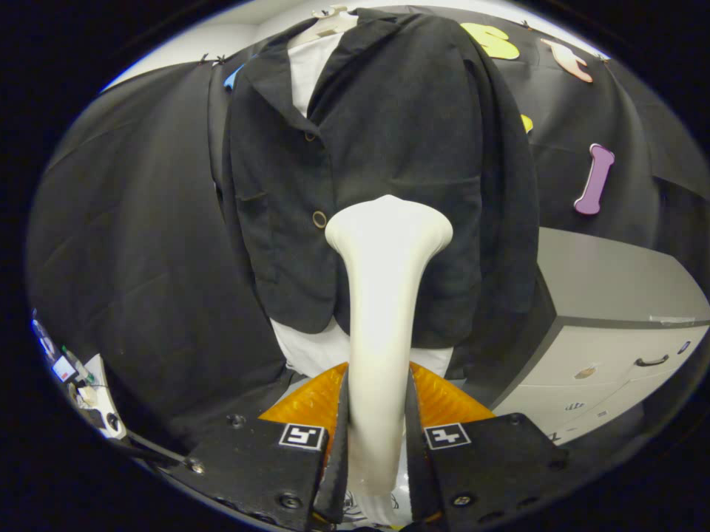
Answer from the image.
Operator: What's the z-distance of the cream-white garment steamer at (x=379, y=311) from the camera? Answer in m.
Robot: 0.122 meters
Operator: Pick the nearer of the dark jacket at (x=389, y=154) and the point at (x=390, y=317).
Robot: the point at (x=390, y=317)
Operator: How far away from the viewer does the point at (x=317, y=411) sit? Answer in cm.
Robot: 8.4 centimeters
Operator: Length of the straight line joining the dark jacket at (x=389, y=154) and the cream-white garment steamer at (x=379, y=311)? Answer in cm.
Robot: 18.4 centimeters
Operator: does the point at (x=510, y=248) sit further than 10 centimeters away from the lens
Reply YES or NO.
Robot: YES
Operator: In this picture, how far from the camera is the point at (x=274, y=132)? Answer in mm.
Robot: 245 millimeters
